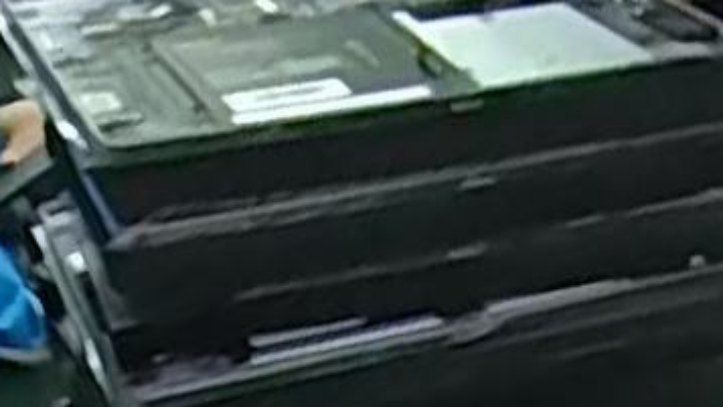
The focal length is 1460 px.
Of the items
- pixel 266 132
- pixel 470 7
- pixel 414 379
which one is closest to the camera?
pixel 266 132

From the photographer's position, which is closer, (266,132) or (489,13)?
(266,132)

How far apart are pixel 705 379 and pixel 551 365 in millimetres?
68

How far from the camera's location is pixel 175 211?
0.484m

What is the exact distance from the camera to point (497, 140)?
0.524 metres

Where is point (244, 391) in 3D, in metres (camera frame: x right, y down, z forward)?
(-0.041, 0.066, 0.510)

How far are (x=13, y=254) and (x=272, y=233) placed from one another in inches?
17.30

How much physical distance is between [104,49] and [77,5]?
5.2cm

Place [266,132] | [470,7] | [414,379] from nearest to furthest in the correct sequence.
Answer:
[266,132]
[414,379]
[470,7]

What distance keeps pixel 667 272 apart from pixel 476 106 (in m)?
0.111

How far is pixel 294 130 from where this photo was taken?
497mm

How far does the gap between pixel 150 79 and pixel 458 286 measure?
0.137 metres

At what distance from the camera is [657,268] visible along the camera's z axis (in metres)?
0.569

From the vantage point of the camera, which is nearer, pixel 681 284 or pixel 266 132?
pixel 266 132

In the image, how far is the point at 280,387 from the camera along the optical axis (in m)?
0.516

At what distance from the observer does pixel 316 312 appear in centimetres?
53.0

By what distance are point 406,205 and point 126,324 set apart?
10.6 centimetres

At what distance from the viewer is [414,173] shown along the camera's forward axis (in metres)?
0.517

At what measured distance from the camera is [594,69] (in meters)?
0.534

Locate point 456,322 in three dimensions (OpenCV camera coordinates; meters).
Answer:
(0.036, 0.045, 0.548)

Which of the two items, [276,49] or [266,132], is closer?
[266,132]

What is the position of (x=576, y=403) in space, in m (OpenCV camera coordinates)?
(0.085, 0.080, 0.577)

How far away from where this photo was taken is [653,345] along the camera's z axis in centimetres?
56.5
